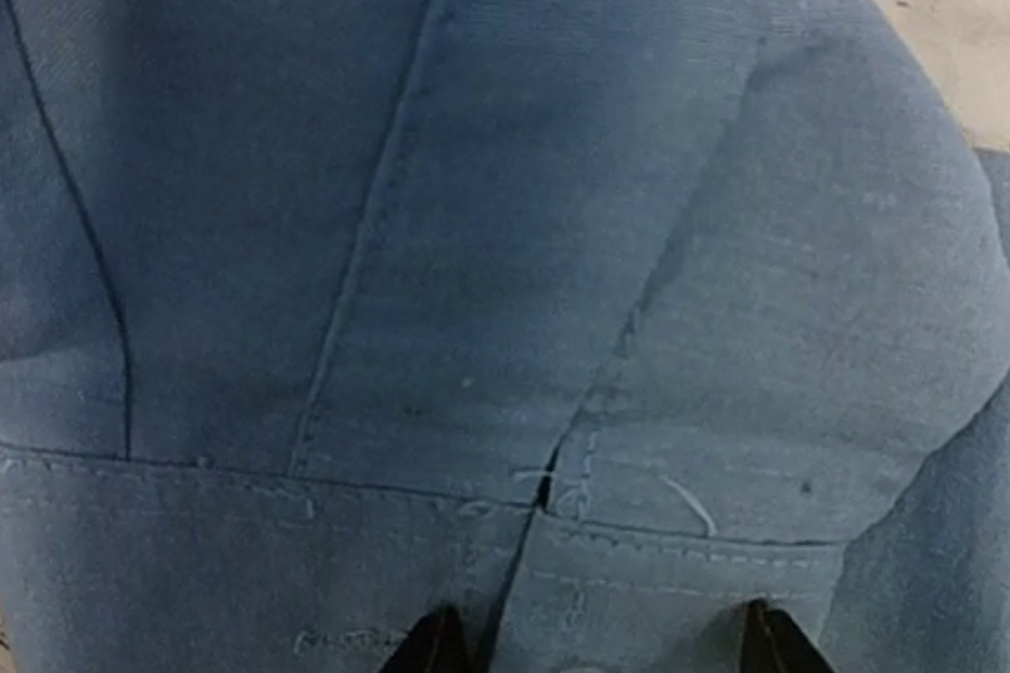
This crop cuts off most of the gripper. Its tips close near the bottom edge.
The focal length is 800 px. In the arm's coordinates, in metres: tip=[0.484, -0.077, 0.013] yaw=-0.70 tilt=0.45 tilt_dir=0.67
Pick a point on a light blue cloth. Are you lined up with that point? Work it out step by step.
Light blue cloth: pixel (349, 143)
Spot straight below the gripper: (605, 651)
Error right in the picture ≈ -0.026 m
Error up in the picture ≈ 0.063 m
Picture right, in the arm's axes = (cos(yaw), sin(yaw)) = (cos(-0.70), sin(-0.70)) = (0.765, -0.644)
Picture up, in the arm's axes = (-sin(yaw), cos(yaw)) = (0.644, 0.765)
Move = error right × picture right + error up × picture up = -0.026 × (0.765, -0.644) + 0.063 × (0.644, 0.765) = (0.021, 0.065) m
Goal = tip + move = (0.484, -0.077) + (0.021, 0.065) = (0.505, -0.012) m
Length of the move = √(0.021² + 0.065²) = 0.068 m
Lined up (within 0.02 m)? 0.068 ≥ 0.02, so no
